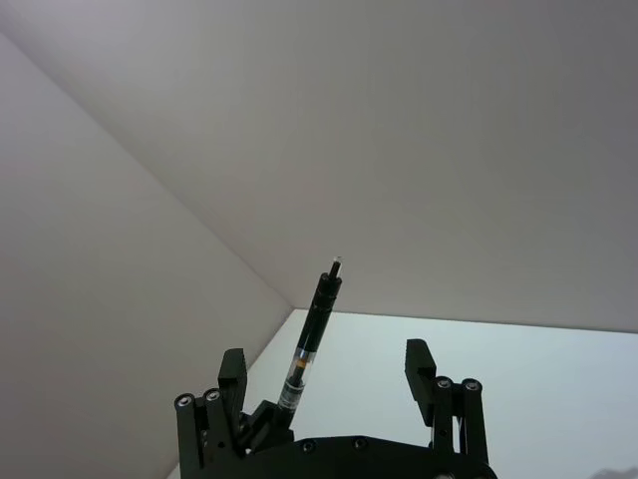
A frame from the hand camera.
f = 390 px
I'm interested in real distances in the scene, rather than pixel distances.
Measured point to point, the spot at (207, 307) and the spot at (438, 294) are 22.9 inches apart.
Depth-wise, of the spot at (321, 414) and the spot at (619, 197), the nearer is the spot at (619, 197).
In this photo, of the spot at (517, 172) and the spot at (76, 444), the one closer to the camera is the spot at (517, 172).
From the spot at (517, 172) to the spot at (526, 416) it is 10.4 inches.
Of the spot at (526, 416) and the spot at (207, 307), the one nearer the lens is the spot at (526, 416).
